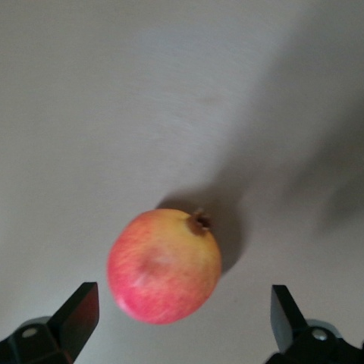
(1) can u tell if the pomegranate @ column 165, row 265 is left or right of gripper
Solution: Left, judging by the image.
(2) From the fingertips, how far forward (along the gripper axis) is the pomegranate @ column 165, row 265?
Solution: About 11 millimetres, forward only.
